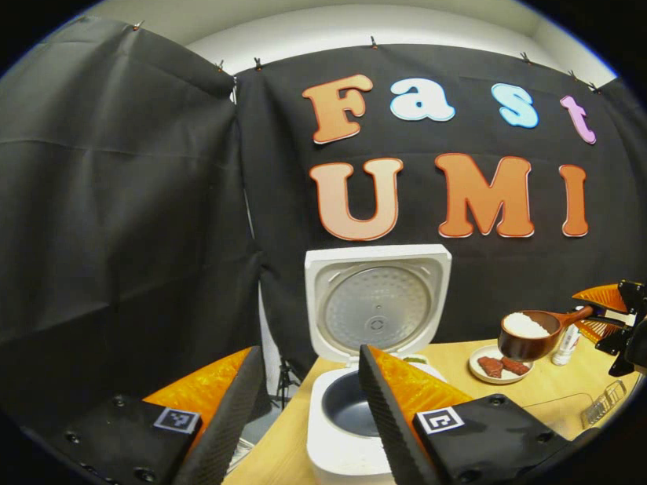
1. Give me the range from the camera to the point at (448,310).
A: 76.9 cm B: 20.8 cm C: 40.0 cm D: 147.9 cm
A
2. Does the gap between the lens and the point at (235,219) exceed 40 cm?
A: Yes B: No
A
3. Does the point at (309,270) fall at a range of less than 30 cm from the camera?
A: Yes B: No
B
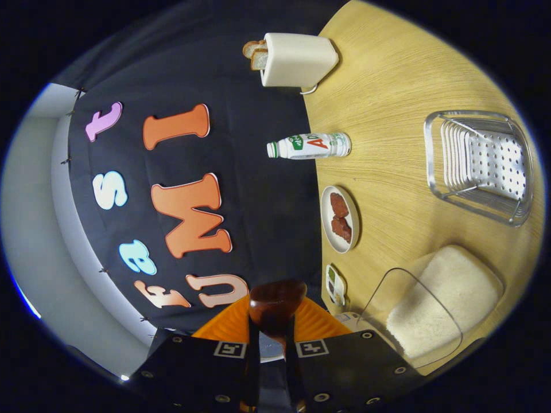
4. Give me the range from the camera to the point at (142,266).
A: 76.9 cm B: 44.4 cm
A
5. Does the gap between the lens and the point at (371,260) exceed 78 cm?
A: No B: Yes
A
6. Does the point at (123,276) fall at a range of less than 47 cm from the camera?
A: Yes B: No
B
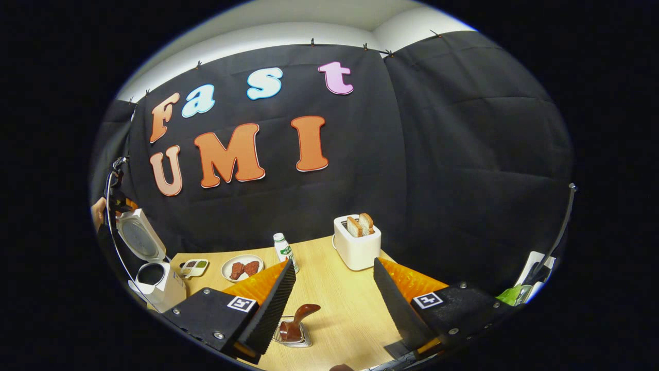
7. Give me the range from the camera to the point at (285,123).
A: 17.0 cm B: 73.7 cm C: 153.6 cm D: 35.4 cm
B
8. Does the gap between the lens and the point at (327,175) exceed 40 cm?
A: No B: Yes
B
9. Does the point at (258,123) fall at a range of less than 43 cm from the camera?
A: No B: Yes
A
